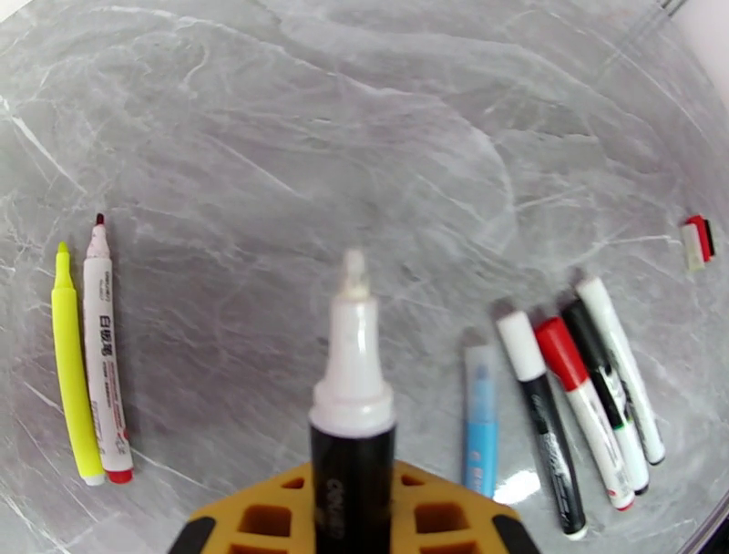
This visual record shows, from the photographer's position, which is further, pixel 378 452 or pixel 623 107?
pixel 623 107

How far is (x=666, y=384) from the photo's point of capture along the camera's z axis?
188 millimetres

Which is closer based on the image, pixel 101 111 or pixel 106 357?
pixel 106 357

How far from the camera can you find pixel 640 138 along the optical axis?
0.220 m

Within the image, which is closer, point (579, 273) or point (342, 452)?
point (342, 452)

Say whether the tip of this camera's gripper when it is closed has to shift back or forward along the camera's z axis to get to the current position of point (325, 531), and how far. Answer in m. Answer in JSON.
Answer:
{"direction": "back", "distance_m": 0.032}

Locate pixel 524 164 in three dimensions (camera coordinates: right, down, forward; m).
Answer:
(0.098, -0.071, 0.197)

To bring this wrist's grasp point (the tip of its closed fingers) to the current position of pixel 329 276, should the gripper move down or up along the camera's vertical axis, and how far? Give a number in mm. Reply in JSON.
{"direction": "up", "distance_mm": 53}

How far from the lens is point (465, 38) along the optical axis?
21.0 cm

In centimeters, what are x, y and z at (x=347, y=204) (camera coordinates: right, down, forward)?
(-0.4, -3.9, 17.9)

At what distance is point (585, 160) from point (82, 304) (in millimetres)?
308

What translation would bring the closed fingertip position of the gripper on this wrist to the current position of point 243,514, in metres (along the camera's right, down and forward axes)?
(-0.024, -0.004, -0.028)

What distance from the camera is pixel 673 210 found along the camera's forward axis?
0.213 metres

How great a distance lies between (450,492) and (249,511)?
0.137 ft

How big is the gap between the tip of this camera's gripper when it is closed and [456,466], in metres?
0.096

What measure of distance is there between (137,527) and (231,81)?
24.8cm

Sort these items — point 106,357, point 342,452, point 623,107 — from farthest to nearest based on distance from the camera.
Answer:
1. point 623,107
2. point 106,357
3. point 342,452

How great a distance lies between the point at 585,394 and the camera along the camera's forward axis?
0.164m

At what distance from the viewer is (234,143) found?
0.584 feet

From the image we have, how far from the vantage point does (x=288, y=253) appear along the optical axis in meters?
0.172

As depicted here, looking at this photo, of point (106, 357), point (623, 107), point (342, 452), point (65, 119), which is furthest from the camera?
point (623, 107)

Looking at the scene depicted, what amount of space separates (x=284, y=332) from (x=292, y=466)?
0.204 ft

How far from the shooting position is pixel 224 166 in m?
0.176

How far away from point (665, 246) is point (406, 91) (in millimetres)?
216

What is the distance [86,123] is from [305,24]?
0.498 feet

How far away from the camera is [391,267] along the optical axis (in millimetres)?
177

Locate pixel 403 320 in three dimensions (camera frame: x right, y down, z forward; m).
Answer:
(0.022, 0.015, 0.174)
